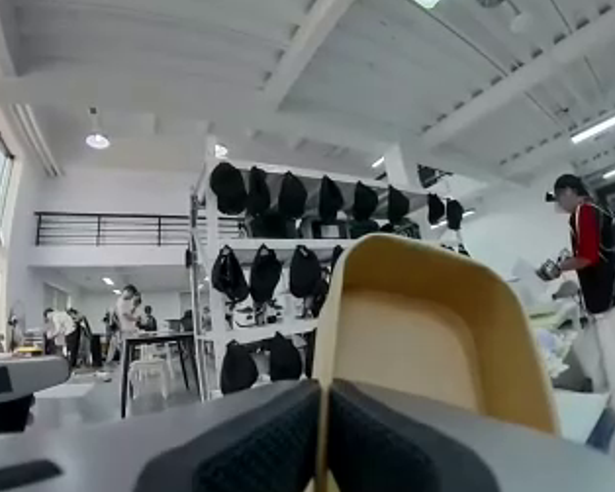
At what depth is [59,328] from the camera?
5.02 meters

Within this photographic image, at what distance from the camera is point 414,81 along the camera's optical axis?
2316 mm

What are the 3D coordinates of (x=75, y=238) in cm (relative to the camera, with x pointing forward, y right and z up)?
(610.0, -554.9, 15.3)

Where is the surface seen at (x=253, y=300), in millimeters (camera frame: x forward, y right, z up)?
(1321, -244, -249)

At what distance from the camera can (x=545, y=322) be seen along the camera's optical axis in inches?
58.14

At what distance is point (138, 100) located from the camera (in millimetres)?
1865

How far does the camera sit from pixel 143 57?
1.72 metres

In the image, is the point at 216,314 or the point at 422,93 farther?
the point at 422,93

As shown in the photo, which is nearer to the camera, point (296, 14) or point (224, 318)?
point (224, 318)

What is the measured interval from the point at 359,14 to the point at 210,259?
1803mm

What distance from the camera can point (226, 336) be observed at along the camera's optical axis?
1209 mm

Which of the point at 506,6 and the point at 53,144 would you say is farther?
the point at 53,144

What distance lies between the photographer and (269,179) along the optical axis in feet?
5.18

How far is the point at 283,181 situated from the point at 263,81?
1.23m

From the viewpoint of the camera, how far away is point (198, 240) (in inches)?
66.73

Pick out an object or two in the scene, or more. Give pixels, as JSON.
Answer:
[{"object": "container", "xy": [435, 322]}]

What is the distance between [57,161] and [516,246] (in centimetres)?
1026.2

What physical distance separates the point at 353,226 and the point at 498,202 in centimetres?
440.3
